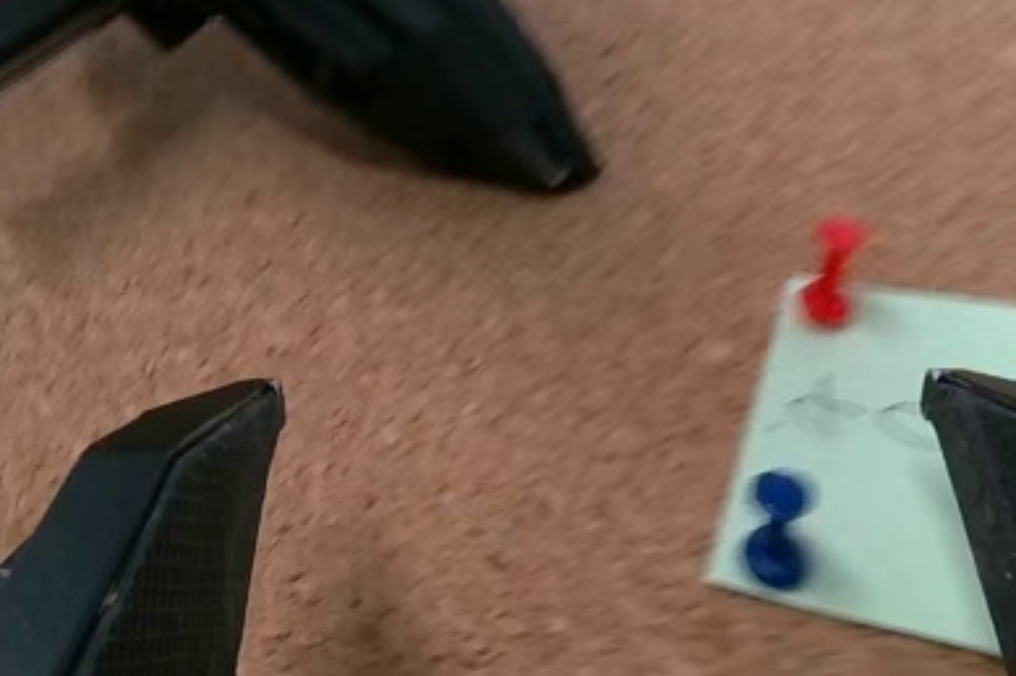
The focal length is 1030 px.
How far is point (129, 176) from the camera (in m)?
0.181
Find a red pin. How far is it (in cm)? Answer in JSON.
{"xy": [829, 280], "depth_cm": 13.6}
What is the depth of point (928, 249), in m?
0.146
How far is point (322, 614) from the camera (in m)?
0.117
